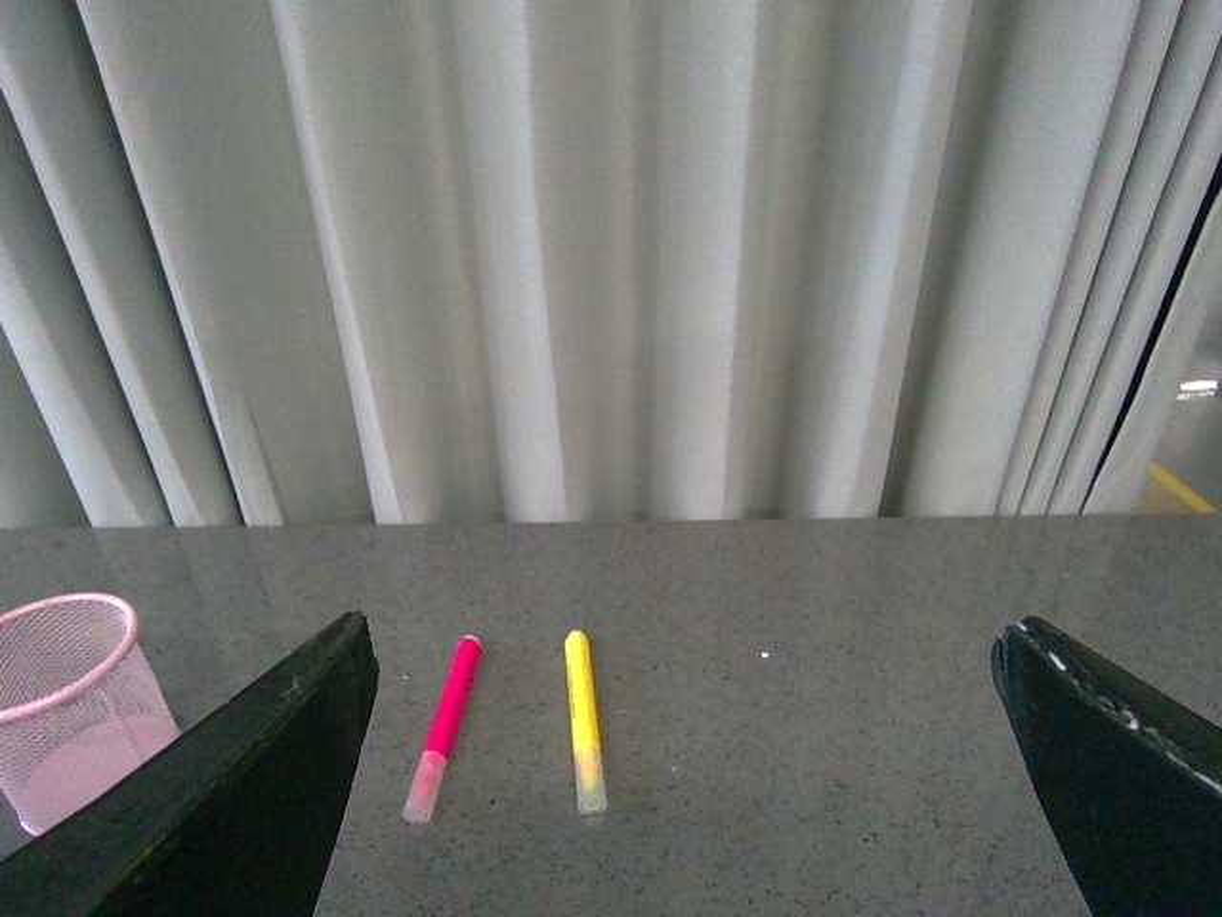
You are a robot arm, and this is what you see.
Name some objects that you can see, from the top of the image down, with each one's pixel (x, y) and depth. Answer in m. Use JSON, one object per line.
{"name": "pink mesh basket", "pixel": [83, 705], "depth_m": 0.350}
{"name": "pink marker", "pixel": [422, 791], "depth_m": 0.413}
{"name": "yellow marker", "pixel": [590, 793], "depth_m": 0.413}

